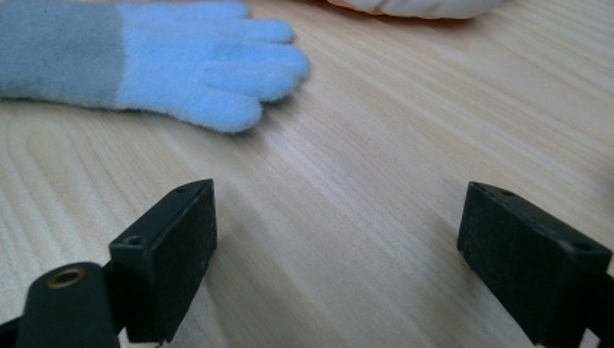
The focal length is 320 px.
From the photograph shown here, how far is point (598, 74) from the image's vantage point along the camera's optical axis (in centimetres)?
14.1

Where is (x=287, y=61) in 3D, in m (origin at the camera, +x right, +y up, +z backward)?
(-0.008, 0.048, -0.136)

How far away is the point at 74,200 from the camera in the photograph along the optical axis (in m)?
0.11

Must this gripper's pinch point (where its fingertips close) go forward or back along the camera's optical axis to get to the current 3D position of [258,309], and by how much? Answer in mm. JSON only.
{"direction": "back", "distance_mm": 18}

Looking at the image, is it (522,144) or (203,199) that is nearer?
(203,199)

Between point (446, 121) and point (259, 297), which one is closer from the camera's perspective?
point (259, 297)

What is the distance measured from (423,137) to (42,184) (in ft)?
0.47

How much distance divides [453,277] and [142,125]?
12.8 cm

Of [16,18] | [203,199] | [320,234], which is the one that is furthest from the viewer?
[16,18]

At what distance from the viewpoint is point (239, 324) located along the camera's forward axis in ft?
0.30

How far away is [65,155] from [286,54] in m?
0.10

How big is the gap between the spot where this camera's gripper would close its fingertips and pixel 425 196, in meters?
0.03

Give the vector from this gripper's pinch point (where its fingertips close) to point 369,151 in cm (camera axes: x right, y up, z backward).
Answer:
(1.6, 1.5, -1.0)

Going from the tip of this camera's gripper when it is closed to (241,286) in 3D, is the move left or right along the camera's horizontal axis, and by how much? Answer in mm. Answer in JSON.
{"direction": "left", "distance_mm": 29}

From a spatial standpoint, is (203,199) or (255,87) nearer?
(203,199)

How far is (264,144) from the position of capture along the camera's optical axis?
0.12 metres

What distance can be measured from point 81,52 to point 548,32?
0.703ft

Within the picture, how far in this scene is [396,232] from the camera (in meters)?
0.11

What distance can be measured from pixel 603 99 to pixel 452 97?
6.4 cm

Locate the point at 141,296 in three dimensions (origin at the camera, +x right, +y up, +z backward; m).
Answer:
(-0.031, -0.023, -0.059)

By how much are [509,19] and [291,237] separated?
15.8 cm

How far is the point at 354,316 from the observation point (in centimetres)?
9.4

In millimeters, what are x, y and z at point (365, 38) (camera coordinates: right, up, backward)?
(29, 66, -153)

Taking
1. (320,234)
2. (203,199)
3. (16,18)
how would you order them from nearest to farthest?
1. (203,199)
2. (320,234)
3. (16,18)

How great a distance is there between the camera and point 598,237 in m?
0.10

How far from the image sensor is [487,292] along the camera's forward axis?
9.7 cm

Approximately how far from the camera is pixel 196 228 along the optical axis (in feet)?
0.24
